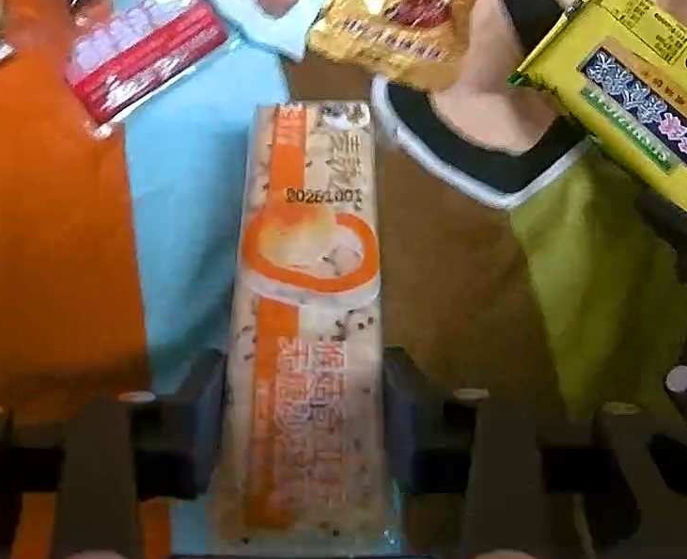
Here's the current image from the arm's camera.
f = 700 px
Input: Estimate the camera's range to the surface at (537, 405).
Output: 19.7 centimetres
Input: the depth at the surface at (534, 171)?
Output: 22.9 centimetres
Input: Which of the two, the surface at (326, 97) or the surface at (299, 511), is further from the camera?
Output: the surface at (326, 97)
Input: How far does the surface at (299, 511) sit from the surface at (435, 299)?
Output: 9.5 centimetres
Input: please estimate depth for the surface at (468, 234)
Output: 21.7 centimetres
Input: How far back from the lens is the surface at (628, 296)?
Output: 21.3 centimetres
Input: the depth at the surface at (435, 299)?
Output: 20.5 centimetres
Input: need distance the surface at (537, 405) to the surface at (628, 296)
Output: 4.9 centimetres
